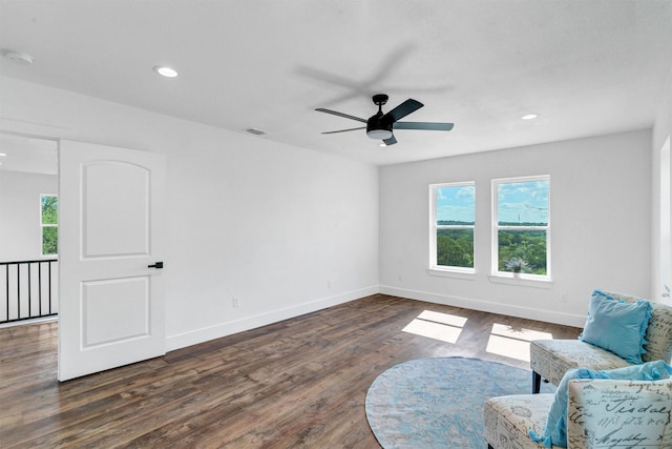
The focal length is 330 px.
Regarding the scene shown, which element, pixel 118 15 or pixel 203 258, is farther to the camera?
pixel 203 258

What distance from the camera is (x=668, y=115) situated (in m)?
2.62

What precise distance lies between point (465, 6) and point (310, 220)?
155 inches

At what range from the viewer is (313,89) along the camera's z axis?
9.68 feet

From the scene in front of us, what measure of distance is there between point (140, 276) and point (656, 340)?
14.3 ft

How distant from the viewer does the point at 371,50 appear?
2.28 meters

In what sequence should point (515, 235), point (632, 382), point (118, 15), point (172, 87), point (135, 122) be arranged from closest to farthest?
point (632, 382), point (118, 15), point (172, 87), point (135, 122), point (515, 235)

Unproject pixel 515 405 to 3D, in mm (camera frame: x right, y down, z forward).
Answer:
(916, 924, 1679)

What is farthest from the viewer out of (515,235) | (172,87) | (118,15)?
(515,235)

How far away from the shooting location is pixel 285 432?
2.29 meters

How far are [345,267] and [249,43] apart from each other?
14.5ft

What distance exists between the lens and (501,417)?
1638mm

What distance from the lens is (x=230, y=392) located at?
281cm

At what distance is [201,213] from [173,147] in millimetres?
816

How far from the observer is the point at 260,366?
10.9 feet

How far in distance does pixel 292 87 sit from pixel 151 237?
7.04 ft

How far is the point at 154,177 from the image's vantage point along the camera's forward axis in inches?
138

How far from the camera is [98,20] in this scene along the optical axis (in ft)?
6.46

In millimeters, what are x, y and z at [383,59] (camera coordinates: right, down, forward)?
(347, -1199, 2387)

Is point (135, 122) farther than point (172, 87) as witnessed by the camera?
Yes

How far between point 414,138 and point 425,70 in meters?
2.02

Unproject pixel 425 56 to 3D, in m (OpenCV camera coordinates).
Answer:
(0.64, -1.20, 2.34)

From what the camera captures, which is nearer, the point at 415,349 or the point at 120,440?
the point at 120,440
